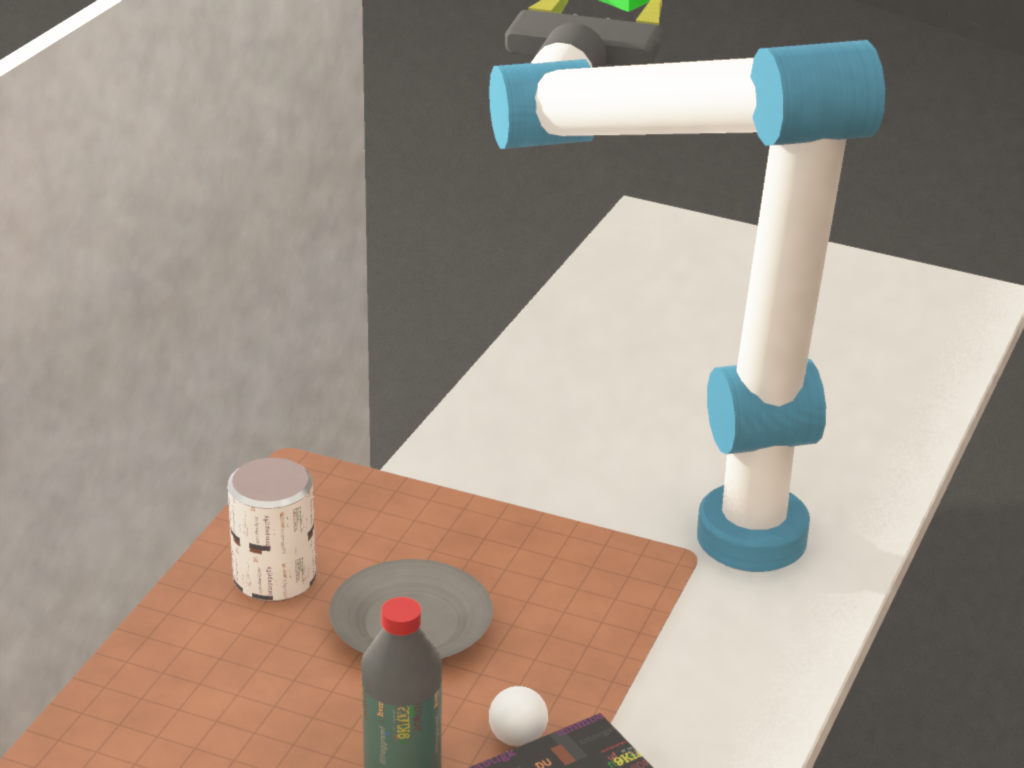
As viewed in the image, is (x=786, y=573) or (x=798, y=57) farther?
(x=786, y=573)

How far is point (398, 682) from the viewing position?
160.1cm

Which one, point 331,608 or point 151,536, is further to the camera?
point 151,536

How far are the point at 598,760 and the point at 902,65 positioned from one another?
10.062 feet

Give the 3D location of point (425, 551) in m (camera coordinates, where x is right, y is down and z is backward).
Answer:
(-0.080, 0.154, -1.942)

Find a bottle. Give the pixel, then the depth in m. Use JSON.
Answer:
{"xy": [402, 692], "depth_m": 1.603}

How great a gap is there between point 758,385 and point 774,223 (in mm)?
168

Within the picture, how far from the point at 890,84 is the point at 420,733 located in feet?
9.905

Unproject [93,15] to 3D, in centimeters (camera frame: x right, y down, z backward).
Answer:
(-40.8, -35.9, -205.7)

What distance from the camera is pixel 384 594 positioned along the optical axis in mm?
1878

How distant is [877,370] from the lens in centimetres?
222.7

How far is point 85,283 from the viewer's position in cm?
215.6

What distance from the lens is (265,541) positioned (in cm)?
183.4

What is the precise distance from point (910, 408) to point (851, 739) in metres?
0.683

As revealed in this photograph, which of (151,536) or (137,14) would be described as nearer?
(137,14)

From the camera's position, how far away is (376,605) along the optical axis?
1.868 metres

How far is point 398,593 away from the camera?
188.2cm

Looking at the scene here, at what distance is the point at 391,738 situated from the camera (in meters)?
1.629

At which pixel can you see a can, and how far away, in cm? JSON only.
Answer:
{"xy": [272, 529], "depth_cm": 182.7}
